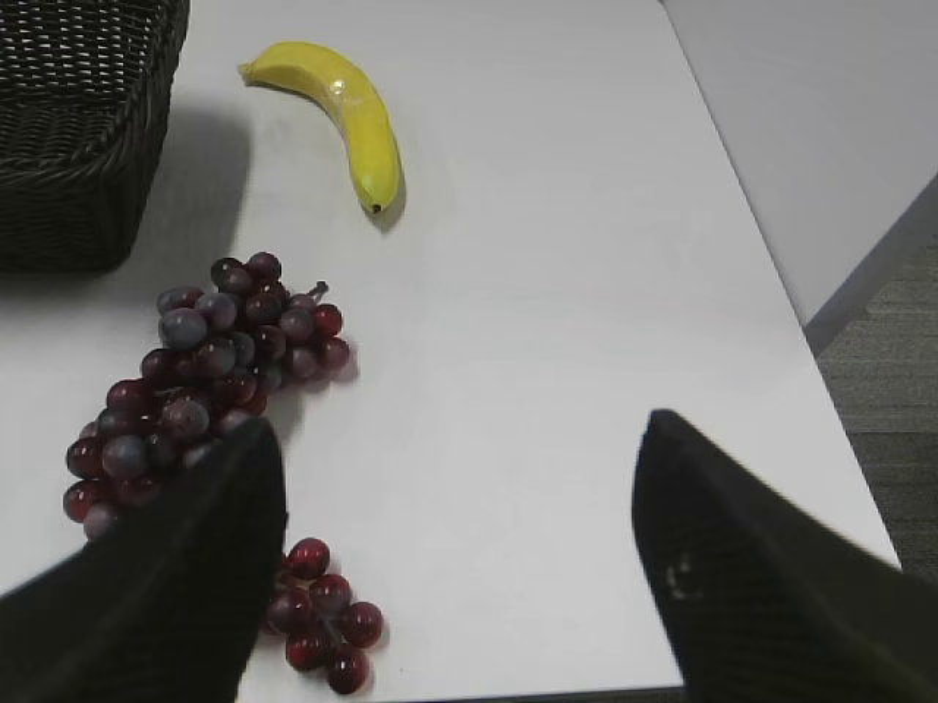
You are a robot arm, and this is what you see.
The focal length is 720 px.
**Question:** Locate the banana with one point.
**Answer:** <345, 116>

